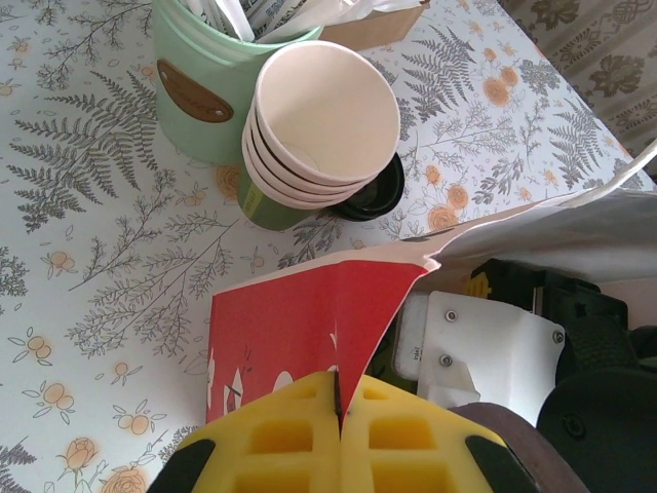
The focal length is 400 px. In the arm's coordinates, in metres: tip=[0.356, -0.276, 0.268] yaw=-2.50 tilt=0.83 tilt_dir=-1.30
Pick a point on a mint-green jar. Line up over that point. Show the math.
Mint-green jar: pixel (208, 69)
Spot straight below the gripper: (224, 380)
Offset right in the image ≈ -0.035 m
Offset up in the image ≈ 0.181 m
Image right, in the arm's axes = (cos(yaw), sin(yaw)) = (cos(-2.50), sin(-2.50)) = (-0.801, -0.598)
Image up, in the arm's axes = (-sin(yaw), cos(yaw)) = (0.598, -0.801)
Move = offset right · image right + offset up · image up = -0.035 · (-0.801, -0.598) + 0.181 · (0.598, -0.801) = (0.136, -0.124) m
Goal = tip + move = (0.356, -0.276) + (0.136, -0.124) = (0.492, -0.400) m
Length of the move = √(0.136² + (-0.124)²) = 0.184 m
Lined up before moving (within 0.02 m)? 0.184 ≥ 0.02, so no
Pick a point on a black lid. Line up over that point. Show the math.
Black lid: pixel (380, 195)
Spot straight below the gripper: (224, 380)
Offset right in the image ≈ 0.133 m
Offset up in the image ≈ 0.169 m
Image right, in the arm's axes = (cos(yaw), sin(yaw)) = (cos(-2.50), sin(-2.50)) = (-0.801, -0.598)
Image up, in the arm's axes = (-sin(yaw), cos(yaw)) = (0.598, -0.801)
Move = offset right · image right + offset up · image up = 0.133 · (-0.801, -0.598) + 0.169 · (0.598, -0.801) = (-0.005, -0.215) m
Goal = tip + move = (0.356, -0.276) + (-0.005, -0.215) = (0.351, -0.491) m
Length of the move = √((-0.005)² + (-0.215)²) = 0.215 m
Lined up before moving (within 0.02 m)? 0.215 ≥ 0.02, so no
